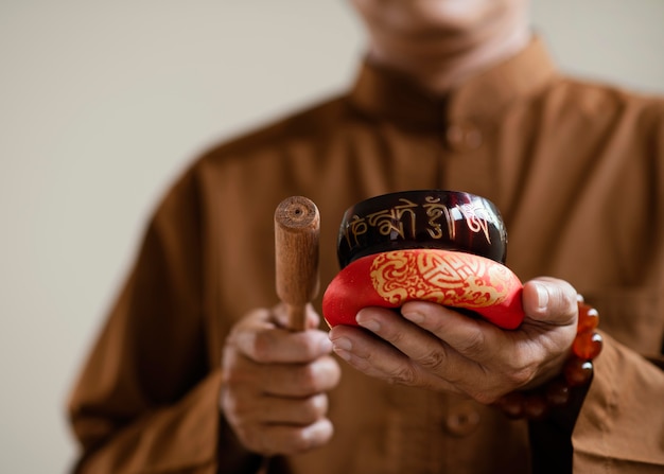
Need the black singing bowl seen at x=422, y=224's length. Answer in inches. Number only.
3.3
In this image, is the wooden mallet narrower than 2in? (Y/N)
Y
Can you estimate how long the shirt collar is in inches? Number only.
6.5
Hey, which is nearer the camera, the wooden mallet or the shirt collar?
wooden mallet
